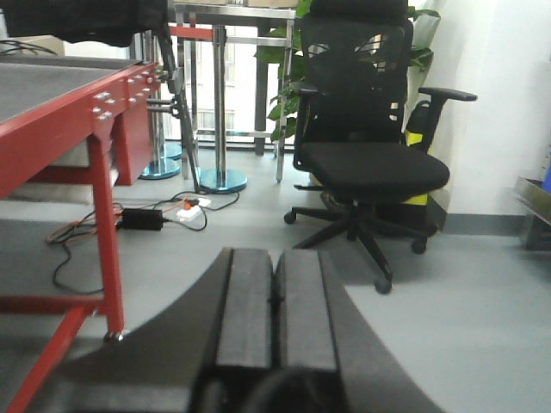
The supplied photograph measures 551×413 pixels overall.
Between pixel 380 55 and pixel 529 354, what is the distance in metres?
1.21

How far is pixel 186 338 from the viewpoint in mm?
76

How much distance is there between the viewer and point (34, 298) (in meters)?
1.26

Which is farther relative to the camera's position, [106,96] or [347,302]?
[106,96]

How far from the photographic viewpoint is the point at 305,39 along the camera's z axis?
1736mm

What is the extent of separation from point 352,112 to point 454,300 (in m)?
0.84

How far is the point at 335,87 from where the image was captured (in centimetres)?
178.7

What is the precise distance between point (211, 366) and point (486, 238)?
2.20 metres

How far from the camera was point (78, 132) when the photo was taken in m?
0.91

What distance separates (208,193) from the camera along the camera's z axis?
7.802 ft

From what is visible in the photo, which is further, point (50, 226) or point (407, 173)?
point (50, 226)

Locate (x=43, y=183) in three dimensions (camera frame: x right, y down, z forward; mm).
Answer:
(-587, -5, 1122)

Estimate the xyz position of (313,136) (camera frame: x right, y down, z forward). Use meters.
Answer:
(0.205, -0.217, 1.857)

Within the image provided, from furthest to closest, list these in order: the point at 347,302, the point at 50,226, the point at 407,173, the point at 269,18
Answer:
the point at 269,18
the point at 50,226
the point at 407,173
the point at 347,302

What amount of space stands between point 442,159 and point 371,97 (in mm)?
518

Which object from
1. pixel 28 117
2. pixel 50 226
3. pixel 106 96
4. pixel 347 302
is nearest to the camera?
pixel 347 302

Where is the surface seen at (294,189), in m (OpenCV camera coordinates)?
(0.163, 0.022, 2.480)

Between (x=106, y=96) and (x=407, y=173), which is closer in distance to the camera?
(x=106, y=96)

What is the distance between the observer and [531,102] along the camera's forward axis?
1.79 metres

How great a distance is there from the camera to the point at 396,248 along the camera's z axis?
1.90m

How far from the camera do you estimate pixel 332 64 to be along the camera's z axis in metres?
1.76

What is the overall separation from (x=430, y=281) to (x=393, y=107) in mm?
755

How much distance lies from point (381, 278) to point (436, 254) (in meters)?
0.40
